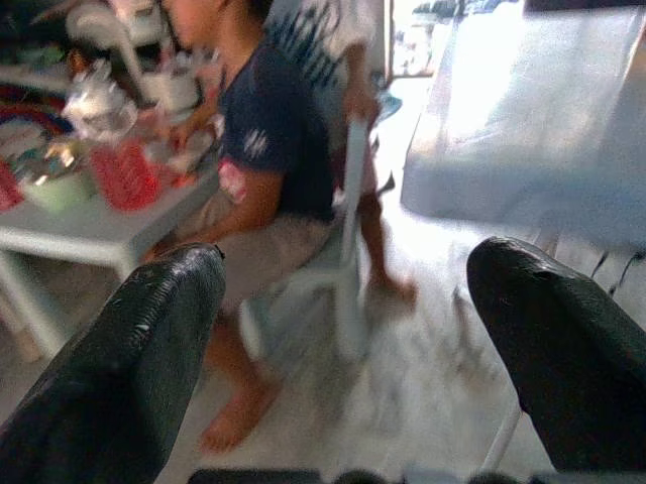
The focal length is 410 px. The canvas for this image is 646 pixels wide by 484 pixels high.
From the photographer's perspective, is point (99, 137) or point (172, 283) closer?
point (172, 283)

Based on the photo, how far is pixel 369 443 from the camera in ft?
2.941

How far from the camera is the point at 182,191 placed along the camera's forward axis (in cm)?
93.5

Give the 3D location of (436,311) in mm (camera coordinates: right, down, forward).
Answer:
(325, 206, 1214)

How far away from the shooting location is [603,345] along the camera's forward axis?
0.062m

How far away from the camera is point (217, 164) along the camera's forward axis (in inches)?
39.87

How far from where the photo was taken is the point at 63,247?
842 mm

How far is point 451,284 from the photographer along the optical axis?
129.8cm

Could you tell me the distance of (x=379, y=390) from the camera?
100.5cm

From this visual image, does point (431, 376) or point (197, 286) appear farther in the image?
point (431, 376)

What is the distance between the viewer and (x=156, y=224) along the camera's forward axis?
0.855 m

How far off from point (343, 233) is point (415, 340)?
1.258ft

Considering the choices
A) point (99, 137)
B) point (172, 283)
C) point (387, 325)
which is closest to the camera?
point (172, 283)

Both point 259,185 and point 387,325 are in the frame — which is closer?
point 259,185

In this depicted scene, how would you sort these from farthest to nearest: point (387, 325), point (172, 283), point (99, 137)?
point (387, 325) → point (99, 137) → point (172, 283)

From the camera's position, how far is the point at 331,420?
3.090 feet

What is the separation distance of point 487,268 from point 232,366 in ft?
2.881

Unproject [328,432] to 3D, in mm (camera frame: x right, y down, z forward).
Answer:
(6, 427, 918)

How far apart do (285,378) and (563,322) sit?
1041 millimetres

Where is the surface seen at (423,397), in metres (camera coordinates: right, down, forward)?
(0.232, 0.374, 0.981)

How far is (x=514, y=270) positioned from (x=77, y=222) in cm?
97.1

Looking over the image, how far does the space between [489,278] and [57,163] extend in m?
1.106

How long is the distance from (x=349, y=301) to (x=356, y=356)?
0.537ft
